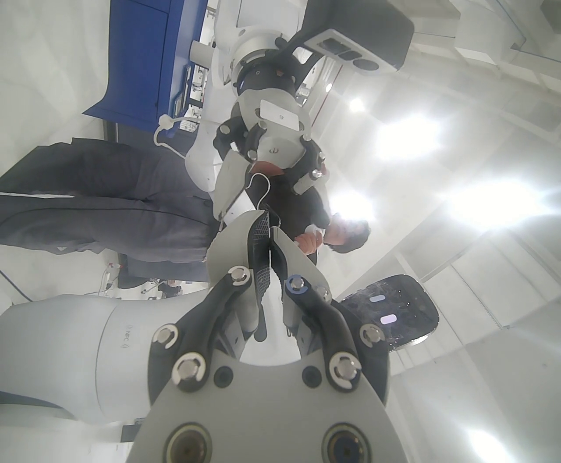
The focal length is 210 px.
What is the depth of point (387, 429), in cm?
4.9
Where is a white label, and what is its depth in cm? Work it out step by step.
Position in the image: (273, 113)
Edge pixels: (260, 107), (298, 122)
Size in the image = √((298 − 260)² + (122 − 107)²) = 41 px
Physical size ≈ 3.8 cm
Depth = focal length × physical size / size in the image = 210 × 3.8 / 41 = 19.5 cm
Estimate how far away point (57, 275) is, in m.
1.394
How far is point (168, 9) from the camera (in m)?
0.467
